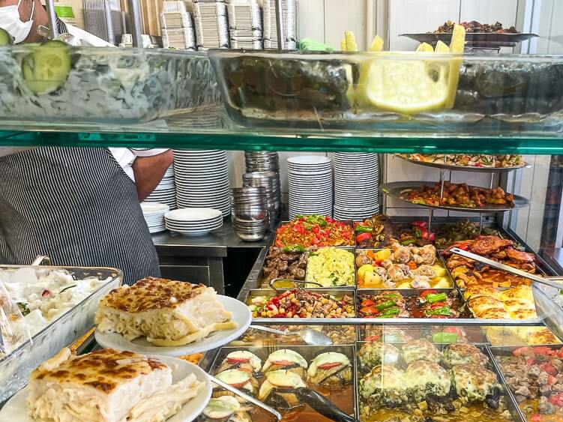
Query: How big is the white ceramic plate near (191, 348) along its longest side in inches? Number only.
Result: 7.2
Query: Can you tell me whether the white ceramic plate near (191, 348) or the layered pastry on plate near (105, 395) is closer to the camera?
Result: layered pastry on plate
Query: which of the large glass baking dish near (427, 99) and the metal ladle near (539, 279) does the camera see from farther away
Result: metal ladle
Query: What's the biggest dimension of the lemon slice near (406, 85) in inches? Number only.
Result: 3.0
